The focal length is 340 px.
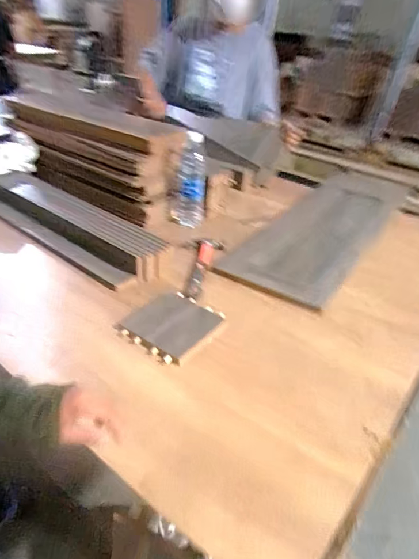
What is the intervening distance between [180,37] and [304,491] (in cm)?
164.9

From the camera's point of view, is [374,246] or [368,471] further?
[374,246]

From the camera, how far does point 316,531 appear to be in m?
0.339

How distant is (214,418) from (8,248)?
0.722 m

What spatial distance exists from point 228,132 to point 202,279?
37.52 inches

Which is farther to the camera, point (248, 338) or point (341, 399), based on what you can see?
point (248, 338)

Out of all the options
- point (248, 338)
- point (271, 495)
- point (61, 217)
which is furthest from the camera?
point (61, 217)

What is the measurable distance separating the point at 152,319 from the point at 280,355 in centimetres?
25.9

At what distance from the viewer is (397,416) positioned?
0.514 m

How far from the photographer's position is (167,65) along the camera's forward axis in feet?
5.412

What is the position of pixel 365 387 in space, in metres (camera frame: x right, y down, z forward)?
(0.259, 0.188, 0.566)

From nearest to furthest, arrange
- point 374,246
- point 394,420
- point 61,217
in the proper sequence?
1. point 394,420
2. point 61,217
3. point 374,246

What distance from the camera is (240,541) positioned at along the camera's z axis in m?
0.330

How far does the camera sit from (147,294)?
0.764 meters

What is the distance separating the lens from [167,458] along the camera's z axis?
1.362ft

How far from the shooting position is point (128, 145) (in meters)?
1.028

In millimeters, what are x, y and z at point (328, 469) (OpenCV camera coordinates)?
(158, 254, 415)

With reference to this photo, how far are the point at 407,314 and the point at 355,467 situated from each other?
48.4cm

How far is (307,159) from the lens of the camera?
2.639 meters

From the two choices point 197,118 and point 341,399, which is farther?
point 197,118

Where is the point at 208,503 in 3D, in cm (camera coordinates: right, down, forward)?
(0.0, 27.9, 36.6)

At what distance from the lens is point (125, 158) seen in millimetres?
1010

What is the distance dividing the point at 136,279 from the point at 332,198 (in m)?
0.798
